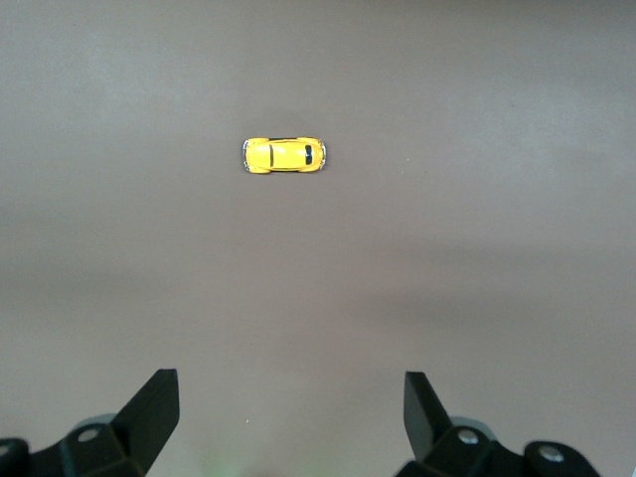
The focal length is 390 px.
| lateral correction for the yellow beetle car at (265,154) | Left. |
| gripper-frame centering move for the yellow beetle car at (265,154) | Left: 6 centimetres, up: 13 centimetres. |
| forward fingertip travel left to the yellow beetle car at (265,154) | 37 centimetres. |
